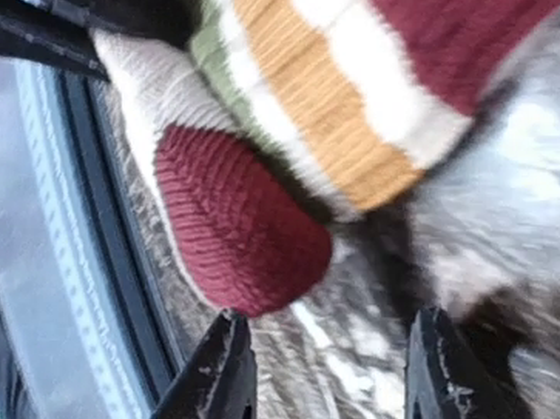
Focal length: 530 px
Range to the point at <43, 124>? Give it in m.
0.264
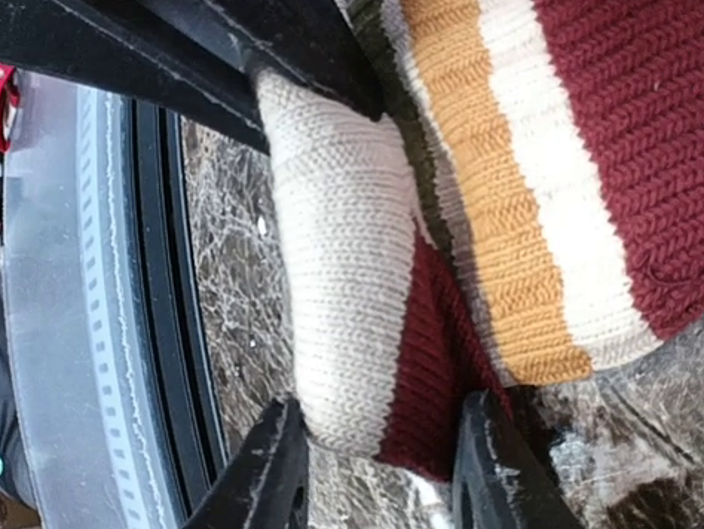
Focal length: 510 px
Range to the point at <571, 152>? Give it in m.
0.068
